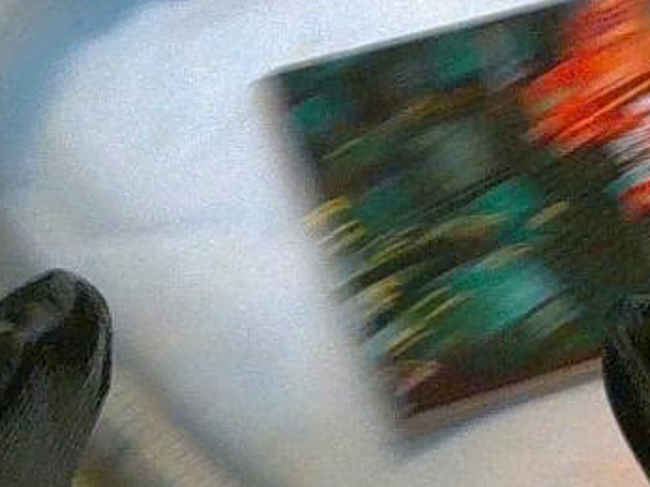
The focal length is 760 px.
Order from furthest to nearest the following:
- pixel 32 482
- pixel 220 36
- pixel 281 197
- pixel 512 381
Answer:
1. pixel 220 36
2. pixel 281 197
3. pixel 512 381
4. pixel 32 482

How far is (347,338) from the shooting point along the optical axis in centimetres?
24.1

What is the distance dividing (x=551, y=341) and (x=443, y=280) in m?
0.04

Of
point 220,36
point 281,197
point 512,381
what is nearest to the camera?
point 512,381

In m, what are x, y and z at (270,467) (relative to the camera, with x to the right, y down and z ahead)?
(-0.018, 0.074, 0.248)

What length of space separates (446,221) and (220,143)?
0.09 metres

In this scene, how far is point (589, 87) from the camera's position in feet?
0.90

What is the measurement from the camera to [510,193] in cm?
25.0

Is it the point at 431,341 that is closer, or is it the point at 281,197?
the point at 431,341

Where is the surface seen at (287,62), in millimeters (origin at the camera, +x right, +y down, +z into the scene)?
(-15, -70, 295)

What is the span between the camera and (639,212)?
0.802 ft

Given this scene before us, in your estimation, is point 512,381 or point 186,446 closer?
point 512,381

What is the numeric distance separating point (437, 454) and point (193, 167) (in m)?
0.13

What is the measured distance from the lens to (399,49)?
0.29 meters

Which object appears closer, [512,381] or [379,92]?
[512,381]

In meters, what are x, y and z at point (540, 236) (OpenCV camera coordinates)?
(0.068, -0.002, 0.241)

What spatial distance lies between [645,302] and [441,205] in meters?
0.16

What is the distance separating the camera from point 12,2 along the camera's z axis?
1.072 ft

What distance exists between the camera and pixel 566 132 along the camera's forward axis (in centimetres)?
26.3

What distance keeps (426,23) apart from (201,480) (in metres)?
0.20

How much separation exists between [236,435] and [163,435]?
2.23 inches

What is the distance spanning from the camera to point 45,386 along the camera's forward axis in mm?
76

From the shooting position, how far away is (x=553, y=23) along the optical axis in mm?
293
